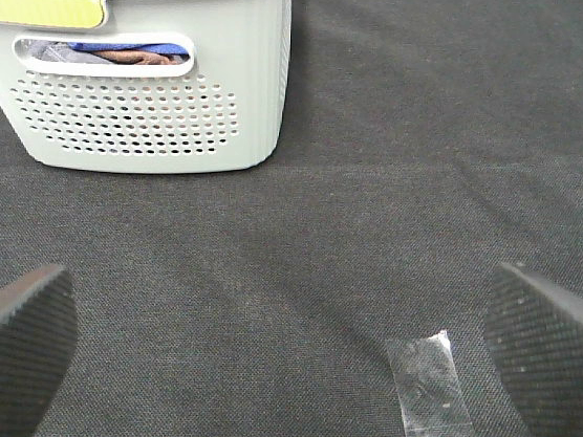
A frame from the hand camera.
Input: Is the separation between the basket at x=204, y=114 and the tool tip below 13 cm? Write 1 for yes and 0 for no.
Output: 0
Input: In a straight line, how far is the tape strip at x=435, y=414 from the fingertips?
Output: 27.2 cm
